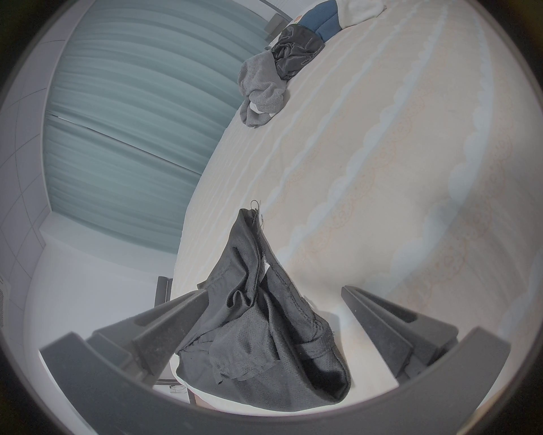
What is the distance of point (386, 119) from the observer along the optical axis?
90 mm

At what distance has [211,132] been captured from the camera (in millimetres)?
1268

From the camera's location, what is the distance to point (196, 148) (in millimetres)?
1325

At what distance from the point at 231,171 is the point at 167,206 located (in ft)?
5.80

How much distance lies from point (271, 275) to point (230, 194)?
23.6cm

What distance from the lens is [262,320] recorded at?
0.12 metres

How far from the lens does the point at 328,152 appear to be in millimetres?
136

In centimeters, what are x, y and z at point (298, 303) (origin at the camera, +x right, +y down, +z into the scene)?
(2.2, 7.0, 10.9)

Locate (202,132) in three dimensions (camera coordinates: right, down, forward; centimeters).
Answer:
(-68.2, -84.2, 123.7)

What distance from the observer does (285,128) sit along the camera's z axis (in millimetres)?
224

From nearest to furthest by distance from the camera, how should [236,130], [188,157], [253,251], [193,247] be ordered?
[253,251]
[193,247]
[236,130]
[188,157]

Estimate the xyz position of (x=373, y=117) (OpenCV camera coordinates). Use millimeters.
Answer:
(93, -91, 101)

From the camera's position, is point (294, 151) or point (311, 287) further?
point (294, 151)

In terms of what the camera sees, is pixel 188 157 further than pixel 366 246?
Yes

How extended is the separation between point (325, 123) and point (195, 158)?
1.60 meters

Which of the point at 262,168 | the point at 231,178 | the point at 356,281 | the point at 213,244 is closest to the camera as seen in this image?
the point at 356,281

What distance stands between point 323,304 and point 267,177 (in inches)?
7.09

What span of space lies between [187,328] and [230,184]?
0.34 m

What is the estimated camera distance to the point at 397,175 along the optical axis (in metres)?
0.08

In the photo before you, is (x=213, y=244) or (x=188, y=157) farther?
(x=188, y=157)

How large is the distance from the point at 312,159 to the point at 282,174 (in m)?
0.05

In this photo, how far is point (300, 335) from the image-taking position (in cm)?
9.2

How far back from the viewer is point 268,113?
0.29 meters
